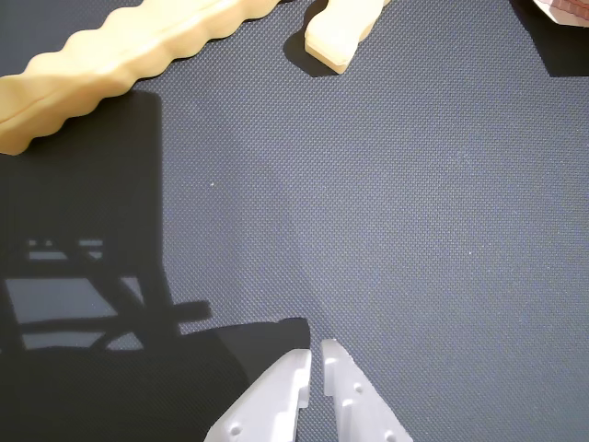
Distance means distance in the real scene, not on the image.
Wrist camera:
distance pixel (495, 130) to pixel (402, 168) ... 4 cm
camera depth of pixel (467, 411) ... 12 cm
viewer distance to pixel (443, 396) ... 12 cm
